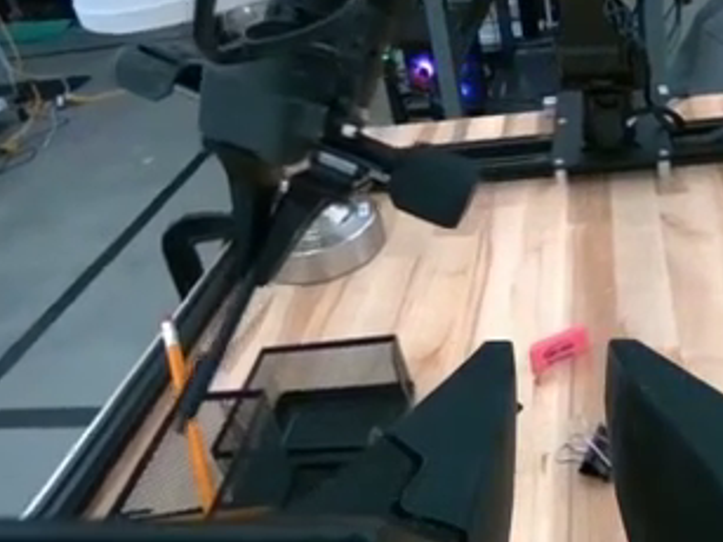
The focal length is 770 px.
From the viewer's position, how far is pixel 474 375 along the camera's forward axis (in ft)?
0.298

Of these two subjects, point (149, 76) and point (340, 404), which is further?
point (340, 404)

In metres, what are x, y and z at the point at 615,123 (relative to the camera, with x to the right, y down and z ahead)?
(0.263, -0.152, 0.753)

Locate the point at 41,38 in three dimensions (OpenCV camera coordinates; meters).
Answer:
(-1.962, -1.454, 5.103)

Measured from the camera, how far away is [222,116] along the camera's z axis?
1.132 feet

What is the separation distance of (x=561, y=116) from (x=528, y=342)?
1.176ft

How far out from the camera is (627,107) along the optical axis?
74.8cm

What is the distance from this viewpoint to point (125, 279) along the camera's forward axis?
2.586 m

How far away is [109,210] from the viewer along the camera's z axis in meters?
3.079

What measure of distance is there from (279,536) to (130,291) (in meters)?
2.575

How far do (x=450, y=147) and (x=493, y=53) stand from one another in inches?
93.40

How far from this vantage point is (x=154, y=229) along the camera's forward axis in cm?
284.5

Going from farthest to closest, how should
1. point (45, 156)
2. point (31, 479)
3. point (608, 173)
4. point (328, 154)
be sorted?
1. point (45, 156)
2. point (31, 479)
3. point (608, 173)
4. point (328, 154)

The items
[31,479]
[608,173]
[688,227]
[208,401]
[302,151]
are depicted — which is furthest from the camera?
[31,479]

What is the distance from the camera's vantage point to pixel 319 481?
473mm

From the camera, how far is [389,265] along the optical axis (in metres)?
0.729

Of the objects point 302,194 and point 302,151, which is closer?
point 302,151

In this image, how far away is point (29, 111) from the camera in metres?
4.180

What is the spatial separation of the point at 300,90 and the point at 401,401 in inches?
11.28

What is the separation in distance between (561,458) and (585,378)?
0.251 feet

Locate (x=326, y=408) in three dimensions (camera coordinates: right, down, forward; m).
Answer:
(-0.023, 0.100, 0.572)

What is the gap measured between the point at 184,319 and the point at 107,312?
72.36 inches

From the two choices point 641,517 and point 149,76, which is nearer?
point 641,517
